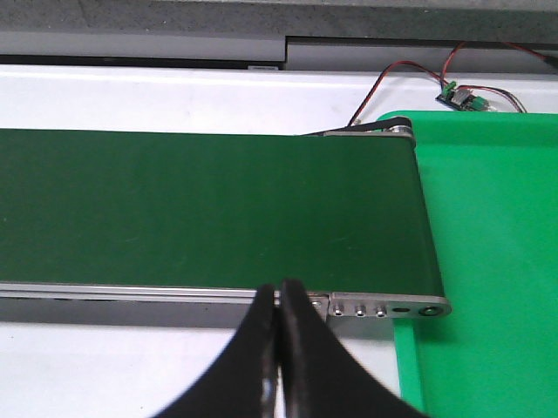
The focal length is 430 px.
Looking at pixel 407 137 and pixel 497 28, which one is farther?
pixel 497 28

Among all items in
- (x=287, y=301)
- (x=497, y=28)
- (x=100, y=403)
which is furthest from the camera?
(x=497, y=28)

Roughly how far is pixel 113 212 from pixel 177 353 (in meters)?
0.118

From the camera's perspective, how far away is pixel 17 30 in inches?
19.63

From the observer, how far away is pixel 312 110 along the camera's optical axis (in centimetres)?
49.7

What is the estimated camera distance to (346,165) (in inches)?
13.98

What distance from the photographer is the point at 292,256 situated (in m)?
0.304

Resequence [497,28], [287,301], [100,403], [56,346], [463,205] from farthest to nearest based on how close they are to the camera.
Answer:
[497,28]
[463,205]
[56,346]
[100,403]
[287,301]

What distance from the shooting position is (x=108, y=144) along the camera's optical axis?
370 mm

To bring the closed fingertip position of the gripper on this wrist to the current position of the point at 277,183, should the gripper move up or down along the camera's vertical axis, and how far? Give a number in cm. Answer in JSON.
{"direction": "up", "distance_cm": 4.4}

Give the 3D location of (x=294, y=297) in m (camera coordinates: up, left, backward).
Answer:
(-0.023, -0.004, -0.102)

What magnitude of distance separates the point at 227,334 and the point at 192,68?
0.351m

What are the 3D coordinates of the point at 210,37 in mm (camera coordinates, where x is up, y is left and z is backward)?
(194, 78, -517)

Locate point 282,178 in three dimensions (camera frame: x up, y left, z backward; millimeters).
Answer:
(16, -6, -347)

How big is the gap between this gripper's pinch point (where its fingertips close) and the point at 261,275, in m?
0.180

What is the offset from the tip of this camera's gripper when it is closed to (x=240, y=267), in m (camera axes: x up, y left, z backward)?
(-0.016, 0.028, -0.182)

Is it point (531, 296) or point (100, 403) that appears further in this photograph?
point (531, 296)

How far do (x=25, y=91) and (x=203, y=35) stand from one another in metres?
0.221

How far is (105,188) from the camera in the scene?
0.341 m

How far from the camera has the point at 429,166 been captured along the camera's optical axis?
1.441 ft

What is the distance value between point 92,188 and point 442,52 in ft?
1.391

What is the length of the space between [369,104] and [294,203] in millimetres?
226

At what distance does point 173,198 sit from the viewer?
335 mm

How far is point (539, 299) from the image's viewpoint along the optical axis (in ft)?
1.144

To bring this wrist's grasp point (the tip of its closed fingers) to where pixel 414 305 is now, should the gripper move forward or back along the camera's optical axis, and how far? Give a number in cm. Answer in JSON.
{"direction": "forward", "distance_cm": 16.8}

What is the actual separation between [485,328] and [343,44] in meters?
0.350

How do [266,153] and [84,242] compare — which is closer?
[84,242]
